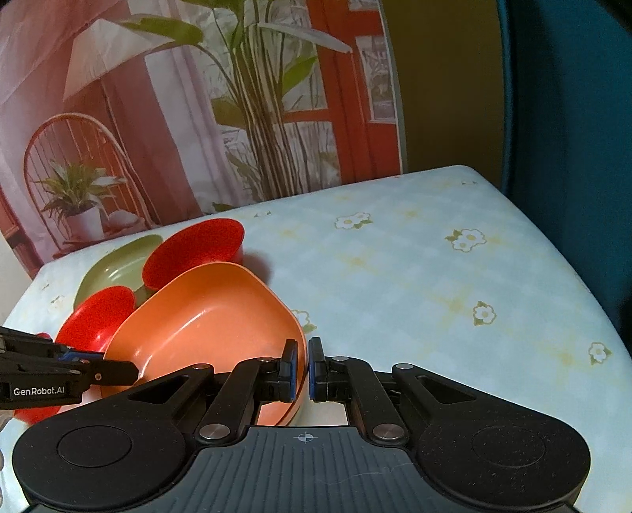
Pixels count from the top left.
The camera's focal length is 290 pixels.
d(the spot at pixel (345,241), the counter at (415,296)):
11.3 centimetres.
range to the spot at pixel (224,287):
20.6 centimetres.
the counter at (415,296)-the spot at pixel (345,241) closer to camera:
The counter at (415,296).
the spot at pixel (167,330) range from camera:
20.6 centimetres.
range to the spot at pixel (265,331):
18.2 centimetres.
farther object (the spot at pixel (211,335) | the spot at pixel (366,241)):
The spot at pixel (366,241).
